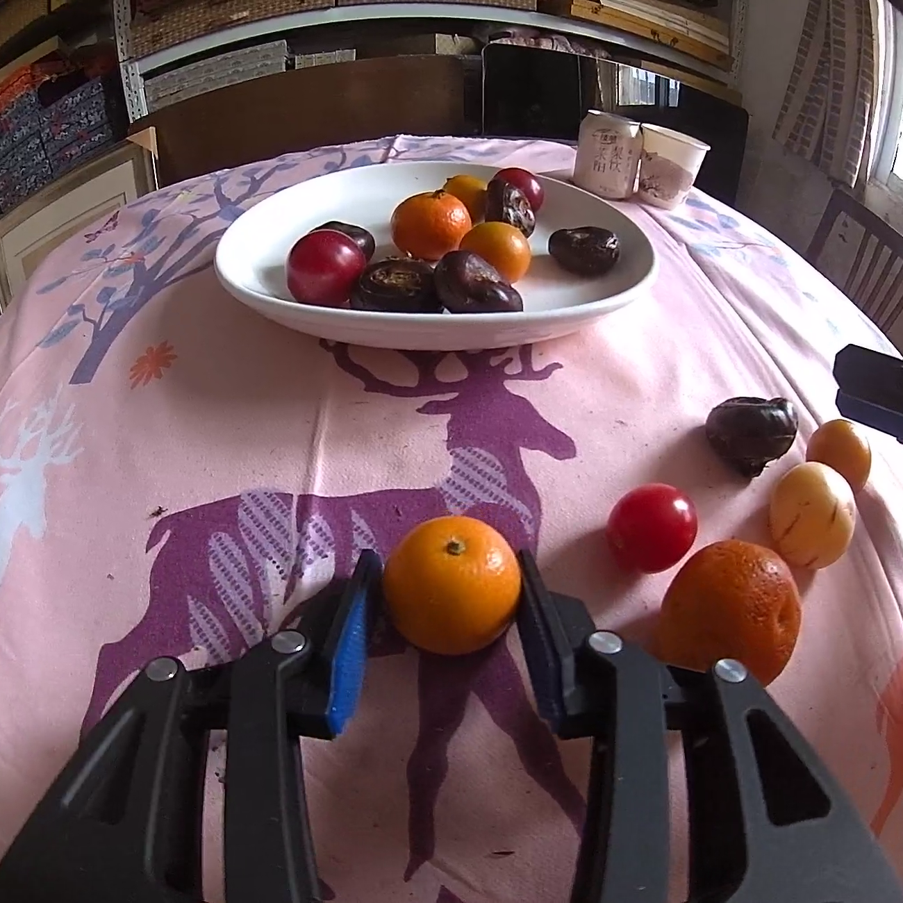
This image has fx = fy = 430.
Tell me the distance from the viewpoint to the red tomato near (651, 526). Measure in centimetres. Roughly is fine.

11 cm

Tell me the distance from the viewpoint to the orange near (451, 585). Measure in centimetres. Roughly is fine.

10 cm

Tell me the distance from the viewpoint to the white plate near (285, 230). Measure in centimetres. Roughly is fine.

24 cm

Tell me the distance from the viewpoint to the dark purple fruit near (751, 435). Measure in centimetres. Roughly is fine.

13 cm

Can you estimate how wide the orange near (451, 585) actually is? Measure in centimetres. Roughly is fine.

3 cm

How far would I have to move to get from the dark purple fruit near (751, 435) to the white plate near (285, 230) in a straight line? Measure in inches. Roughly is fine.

11 in

